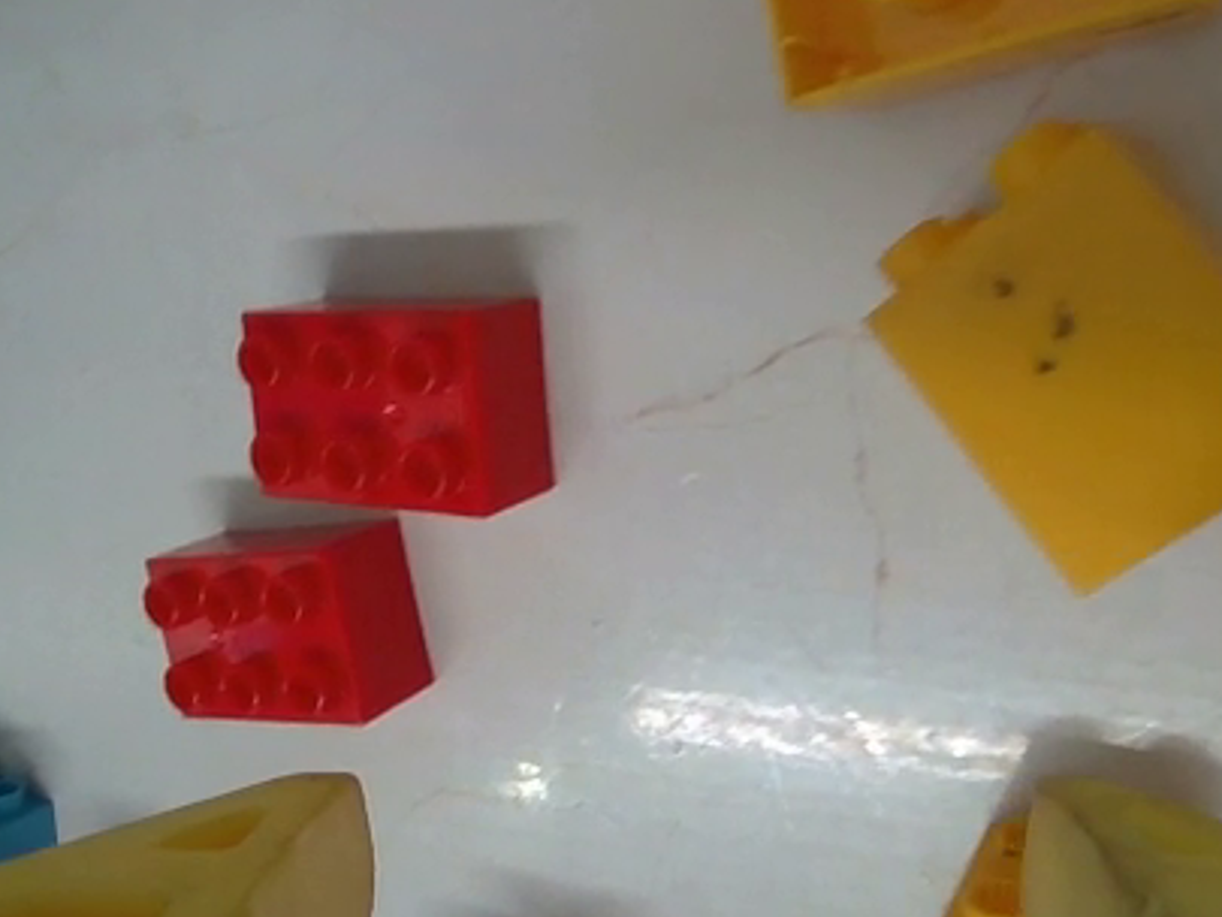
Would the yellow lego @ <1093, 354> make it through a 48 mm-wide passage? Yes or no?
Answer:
yes
